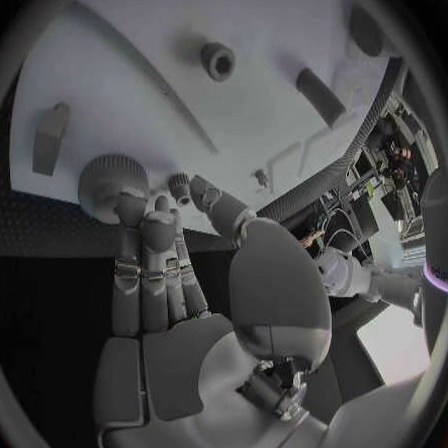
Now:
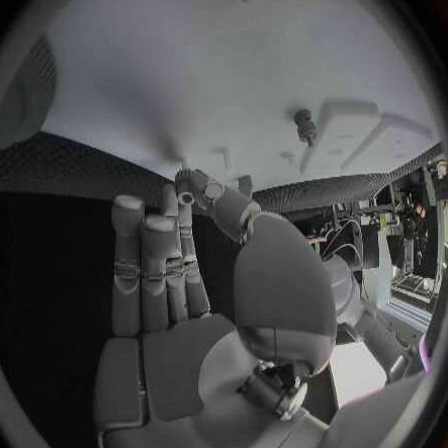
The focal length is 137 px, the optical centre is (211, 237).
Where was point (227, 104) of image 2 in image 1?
[220, 185]
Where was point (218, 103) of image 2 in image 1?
[216, 186]
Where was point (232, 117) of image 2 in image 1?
[223, 188]
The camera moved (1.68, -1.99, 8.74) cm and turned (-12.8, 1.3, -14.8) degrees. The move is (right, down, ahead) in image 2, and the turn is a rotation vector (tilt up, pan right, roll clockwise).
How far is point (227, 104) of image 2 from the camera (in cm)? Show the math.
In image 1: (220, 185)
Lens distortion: too large to triangulate
Estimated depth ~ 7.1 cm
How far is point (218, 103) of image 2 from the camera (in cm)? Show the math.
In image 1: (216, 186)
Lens distortion: too large to triangulate
Estimated depth ~ 7.0 cm
